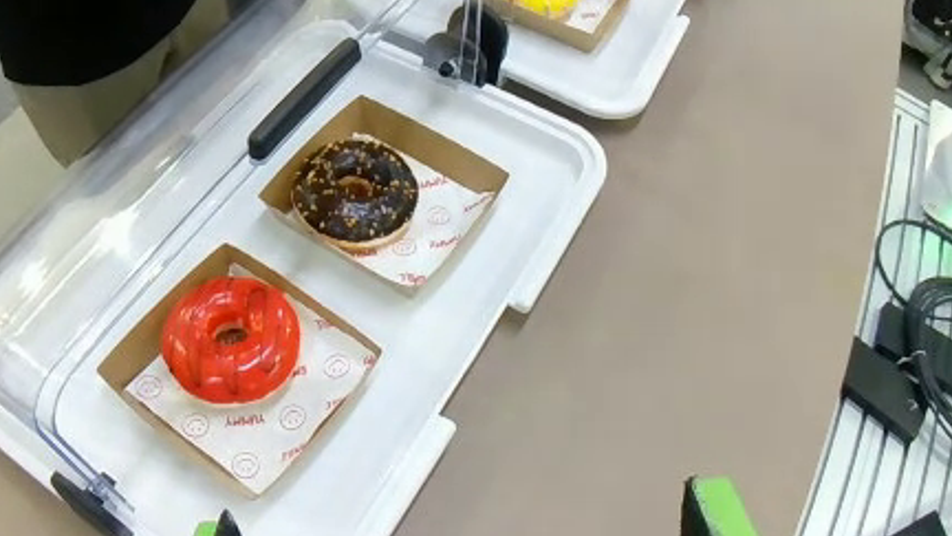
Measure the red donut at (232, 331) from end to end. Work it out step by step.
True size ≈ 9.0 cm
Edge pixels: (161, 340), (298, 340)
Size in the image = 298 - 161 = 137 px
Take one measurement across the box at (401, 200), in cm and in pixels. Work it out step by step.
True size ≈ 14.2 cm
Edge pixels: (305, 144), (465, 237)
Size in the image = sqrt((465 - 305)^2 + (237 - 144)^2) = 185 px
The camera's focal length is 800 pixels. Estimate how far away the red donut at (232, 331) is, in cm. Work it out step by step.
Depth = focal length * true size / size in the image = 800 * 9.0 / 137 = 52.6 cm
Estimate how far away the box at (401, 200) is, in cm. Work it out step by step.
Depth = focal length * true size / size in the image = 800 * 14.2 / 185 = 61.4 cm
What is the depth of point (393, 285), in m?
0.549
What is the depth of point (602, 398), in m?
0.539
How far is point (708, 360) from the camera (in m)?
0.557
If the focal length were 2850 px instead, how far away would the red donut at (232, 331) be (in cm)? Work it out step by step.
Depth = focal length * true size / size in the image = 2850 * 9.0 / 137 = 187.2 cm
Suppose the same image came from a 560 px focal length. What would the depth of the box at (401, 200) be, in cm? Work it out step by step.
Depth = focal length * true size / size in the image = 560 * 14.2 / 185 = 43.0 cm
